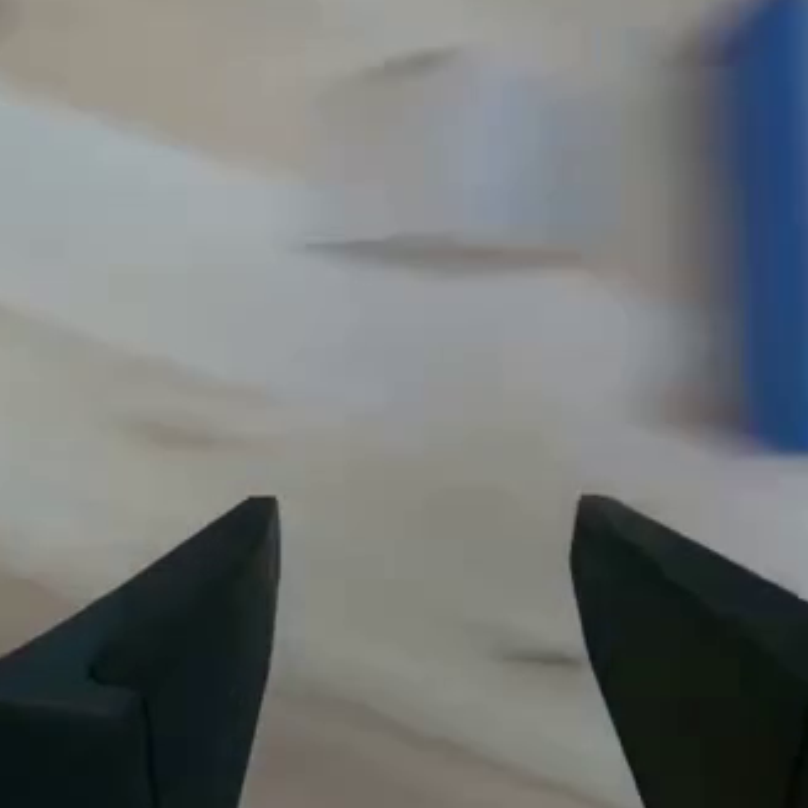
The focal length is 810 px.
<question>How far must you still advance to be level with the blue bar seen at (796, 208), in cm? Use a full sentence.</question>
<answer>Ignoring sideways offset, the blue bar seen at (796, 208) is ahead of the fingertips along the approach axis by 6.1 cm.</answer>
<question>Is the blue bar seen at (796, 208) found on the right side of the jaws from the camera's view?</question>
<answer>Yes.</answer>
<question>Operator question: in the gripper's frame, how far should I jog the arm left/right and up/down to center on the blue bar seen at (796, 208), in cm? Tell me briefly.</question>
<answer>Go 7.4 cm to the right and 3.6 cm up.</answer>
